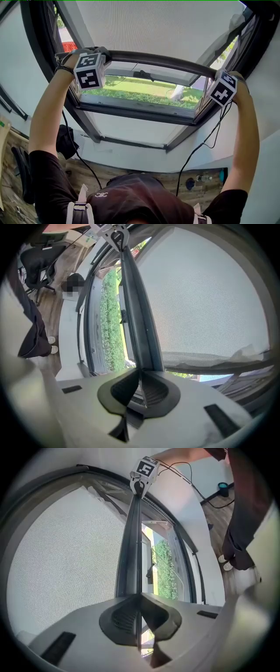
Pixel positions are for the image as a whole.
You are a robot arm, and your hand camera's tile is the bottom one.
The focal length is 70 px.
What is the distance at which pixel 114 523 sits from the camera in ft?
1.255

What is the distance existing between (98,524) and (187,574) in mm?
570

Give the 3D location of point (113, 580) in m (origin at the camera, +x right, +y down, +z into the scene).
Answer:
(-0.128, 0.099, 0.292)

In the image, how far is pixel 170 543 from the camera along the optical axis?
1.762ft

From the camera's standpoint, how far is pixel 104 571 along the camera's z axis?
0.889 feet

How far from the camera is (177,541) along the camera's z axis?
1.519 feet

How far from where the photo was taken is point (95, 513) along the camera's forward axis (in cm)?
27.4

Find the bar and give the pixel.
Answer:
[132,545]

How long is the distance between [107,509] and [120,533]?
19.2 centimetres

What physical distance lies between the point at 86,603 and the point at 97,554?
0.202 metres

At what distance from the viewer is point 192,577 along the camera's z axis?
0.320 meters

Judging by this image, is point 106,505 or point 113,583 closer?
point 113,583

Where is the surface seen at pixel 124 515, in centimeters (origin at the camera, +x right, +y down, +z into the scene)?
(-11.4, -32.9, 43.5)

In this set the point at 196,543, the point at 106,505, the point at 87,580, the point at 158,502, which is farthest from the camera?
the point at 196,543

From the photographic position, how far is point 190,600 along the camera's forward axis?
10.93 inches

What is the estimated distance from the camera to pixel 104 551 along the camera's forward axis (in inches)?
11.47

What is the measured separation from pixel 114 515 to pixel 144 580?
0.532 metres

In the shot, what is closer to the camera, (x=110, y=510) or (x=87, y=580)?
(x=87, y=580)
